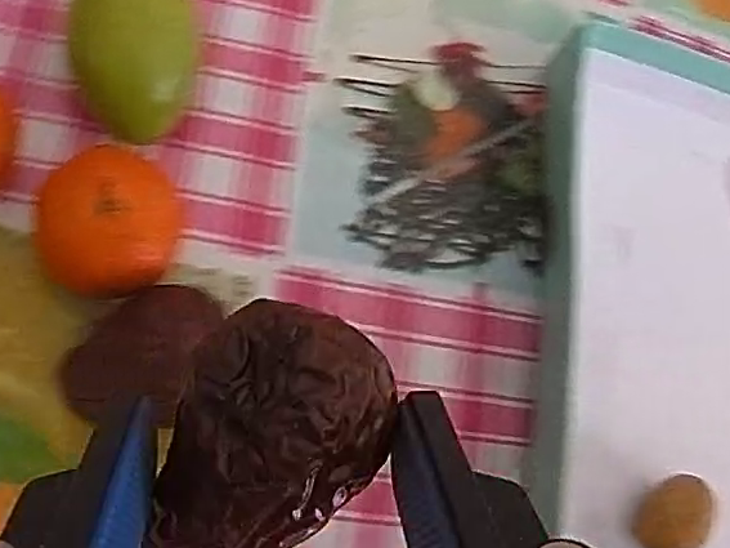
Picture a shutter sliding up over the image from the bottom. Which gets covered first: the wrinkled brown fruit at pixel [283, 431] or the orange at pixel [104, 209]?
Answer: the wrinkled brown fruit
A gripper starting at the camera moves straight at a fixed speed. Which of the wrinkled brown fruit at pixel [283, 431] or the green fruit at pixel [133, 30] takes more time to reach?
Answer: the green fruit
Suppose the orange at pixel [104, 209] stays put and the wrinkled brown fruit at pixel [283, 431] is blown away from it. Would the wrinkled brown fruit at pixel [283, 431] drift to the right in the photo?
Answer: yes
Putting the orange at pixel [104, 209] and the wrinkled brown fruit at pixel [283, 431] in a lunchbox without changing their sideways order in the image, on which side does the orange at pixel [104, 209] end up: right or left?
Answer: left
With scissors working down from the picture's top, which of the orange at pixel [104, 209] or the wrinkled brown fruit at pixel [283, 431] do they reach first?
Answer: the orange
